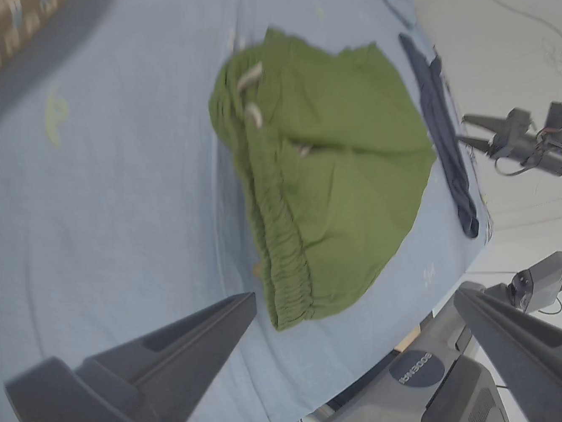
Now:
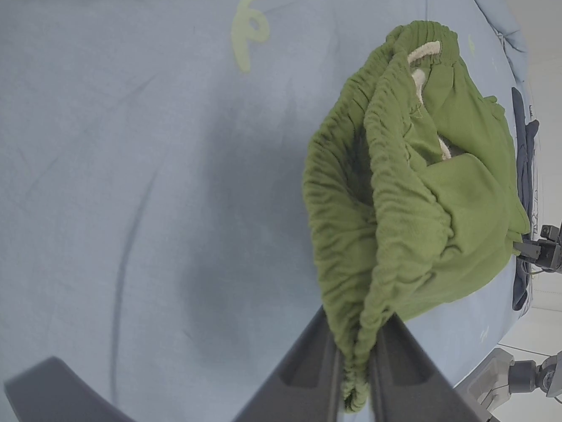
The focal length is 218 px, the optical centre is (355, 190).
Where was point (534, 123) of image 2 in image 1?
[436, 61]
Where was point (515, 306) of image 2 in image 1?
[470, 234]
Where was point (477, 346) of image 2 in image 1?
[425, 291]
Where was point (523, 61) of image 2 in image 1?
[408, 4]
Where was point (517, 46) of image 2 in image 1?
out of view
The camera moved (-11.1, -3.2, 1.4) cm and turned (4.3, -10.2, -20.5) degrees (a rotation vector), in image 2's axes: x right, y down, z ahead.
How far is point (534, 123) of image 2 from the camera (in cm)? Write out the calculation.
In image 1: (436, 61)
Lens distortion: too large to triangulate
Depth: about 69.8 cm
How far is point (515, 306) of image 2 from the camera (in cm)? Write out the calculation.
In image 1: (470, 234)
Lens distortion: too large to triangulate
Depth: about 51.9 cm
